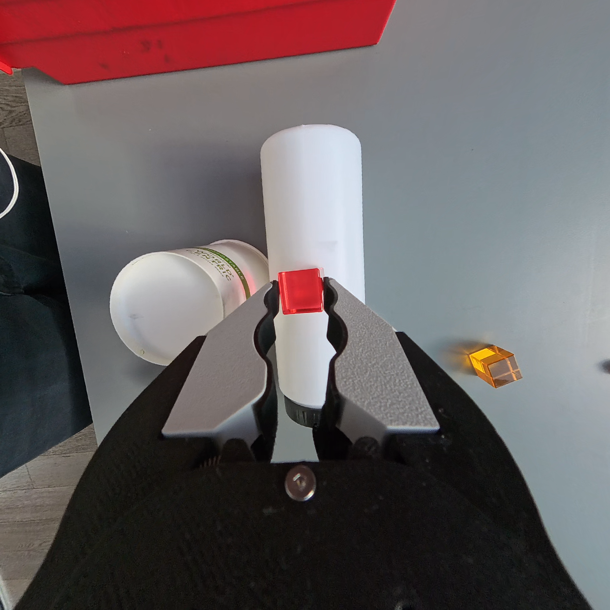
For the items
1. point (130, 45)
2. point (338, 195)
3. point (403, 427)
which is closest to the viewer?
point (403, 427)

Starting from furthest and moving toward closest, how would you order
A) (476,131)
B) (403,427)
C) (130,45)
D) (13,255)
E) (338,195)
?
1. (13,255)
2. (476,131)
3. (130,45)
4. (338,195)
5. (403,427)

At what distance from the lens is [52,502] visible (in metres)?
1.199

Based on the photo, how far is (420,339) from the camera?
0.801ft

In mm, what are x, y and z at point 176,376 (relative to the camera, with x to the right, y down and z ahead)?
(-39, 22, 78)

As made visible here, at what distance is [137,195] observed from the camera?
0.761ft

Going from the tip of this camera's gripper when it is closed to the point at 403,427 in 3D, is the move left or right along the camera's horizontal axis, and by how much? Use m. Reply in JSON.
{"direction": "right", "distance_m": 0.026}

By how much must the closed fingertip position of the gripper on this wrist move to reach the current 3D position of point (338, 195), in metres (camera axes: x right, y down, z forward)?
(0.022, -0.055, 0.006)

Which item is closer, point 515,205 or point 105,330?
point 515,205

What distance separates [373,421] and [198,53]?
10.85 inches

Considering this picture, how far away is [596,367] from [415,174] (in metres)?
0.249

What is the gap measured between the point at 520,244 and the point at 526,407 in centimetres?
15.7

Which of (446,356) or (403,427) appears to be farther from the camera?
(446,356)

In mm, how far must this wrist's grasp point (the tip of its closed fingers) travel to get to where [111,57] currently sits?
226

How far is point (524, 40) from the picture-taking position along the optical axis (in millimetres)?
201

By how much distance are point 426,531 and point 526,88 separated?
0.312 m

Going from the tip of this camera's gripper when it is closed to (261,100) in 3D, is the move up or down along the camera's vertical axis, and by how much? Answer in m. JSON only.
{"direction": "up", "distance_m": 0.159}

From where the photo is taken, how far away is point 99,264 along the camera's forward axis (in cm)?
24.3

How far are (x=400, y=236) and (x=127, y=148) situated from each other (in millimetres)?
254

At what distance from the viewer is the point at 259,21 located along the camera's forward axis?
0.171m

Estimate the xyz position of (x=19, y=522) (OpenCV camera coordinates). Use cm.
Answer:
(-136.4, 104.2, 122.4)

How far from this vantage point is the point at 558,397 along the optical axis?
24.7 centimetres

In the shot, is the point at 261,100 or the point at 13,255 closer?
the point at 261,100

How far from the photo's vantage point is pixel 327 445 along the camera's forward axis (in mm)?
256

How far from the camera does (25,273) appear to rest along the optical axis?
0.250 meters

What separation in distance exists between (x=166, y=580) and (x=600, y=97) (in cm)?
37.2

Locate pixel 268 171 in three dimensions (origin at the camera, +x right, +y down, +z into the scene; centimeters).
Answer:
(-2.4, -8.7, 16.8)
